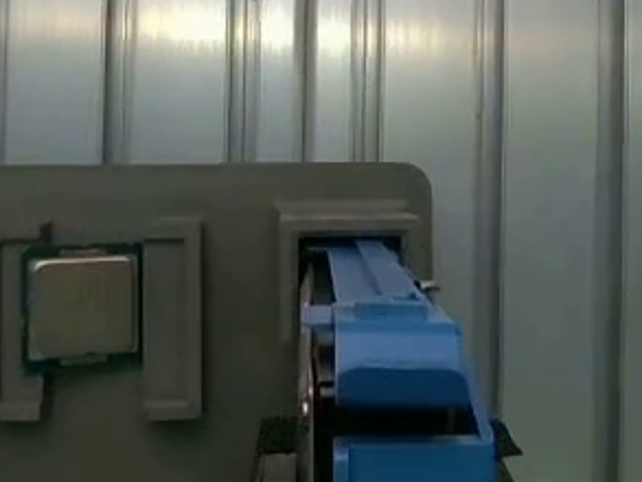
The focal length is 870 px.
What camera-frame translation would place the holder at (215,209) exactly where the processor chip at (84,307) is (left/right, up/down, forward/back)? Round it. -> Left: 4 cm / down: 3 cm / back: 1 cm
Is the processor chip too wide to go between the gripper's fingers at their full opening of 6 cm? (yes/no) -> No
